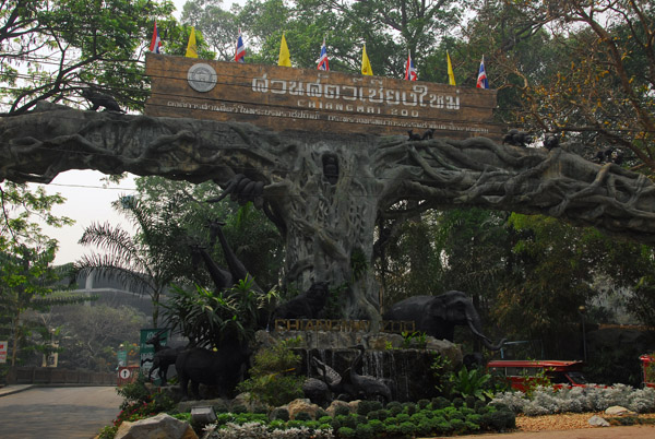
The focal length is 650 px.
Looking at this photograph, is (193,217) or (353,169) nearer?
(353,169)

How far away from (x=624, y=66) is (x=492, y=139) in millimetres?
12714

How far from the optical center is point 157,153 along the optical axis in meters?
17.8

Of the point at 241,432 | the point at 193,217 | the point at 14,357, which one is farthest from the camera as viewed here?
the point at 14,357

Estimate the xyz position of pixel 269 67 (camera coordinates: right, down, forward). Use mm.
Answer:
(-1757, -4580, 19469)

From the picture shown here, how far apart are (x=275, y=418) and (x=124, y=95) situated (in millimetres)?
16127

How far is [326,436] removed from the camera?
9906mm

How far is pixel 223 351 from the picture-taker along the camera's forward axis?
13195 millimetres

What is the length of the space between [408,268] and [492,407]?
1366 cm

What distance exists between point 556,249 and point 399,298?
247 inches

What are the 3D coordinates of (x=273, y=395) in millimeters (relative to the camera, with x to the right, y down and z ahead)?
(-1007, 3285, 12062)

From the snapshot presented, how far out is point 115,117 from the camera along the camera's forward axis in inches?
701

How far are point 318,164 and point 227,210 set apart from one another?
1698cm

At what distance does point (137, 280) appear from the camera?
2202cm

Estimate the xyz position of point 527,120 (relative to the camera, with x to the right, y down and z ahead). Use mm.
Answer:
(8075, -3983, 26094)

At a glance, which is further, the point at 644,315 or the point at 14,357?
the point at 14,357

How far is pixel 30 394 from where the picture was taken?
2552cm

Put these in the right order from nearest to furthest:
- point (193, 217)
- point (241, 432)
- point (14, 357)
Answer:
point (241, 432), point (193, 217), point (14, 357)

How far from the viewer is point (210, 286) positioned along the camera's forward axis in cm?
2300

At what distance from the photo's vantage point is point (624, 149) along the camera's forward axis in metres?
26.4

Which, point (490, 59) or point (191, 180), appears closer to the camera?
point (191, 180)

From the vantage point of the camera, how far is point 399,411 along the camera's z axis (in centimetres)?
1138

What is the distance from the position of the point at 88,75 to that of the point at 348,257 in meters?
12.0
